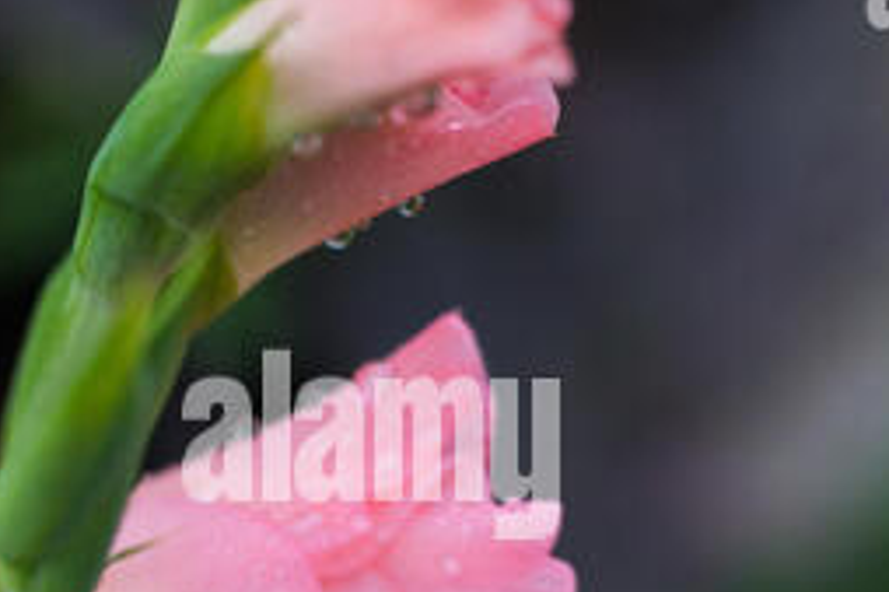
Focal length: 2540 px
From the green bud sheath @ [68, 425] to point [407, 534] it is 43 millimetres.
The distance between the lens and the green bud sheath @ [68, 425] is 264 millimetres.
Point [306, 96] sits 249 millimetres from the camera.
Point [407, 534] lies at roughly 286 millimetres from the camera.
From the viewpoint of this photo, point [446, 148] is 269 millimetres away.
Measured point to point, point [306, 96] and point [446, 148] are 25 millimetres apart.
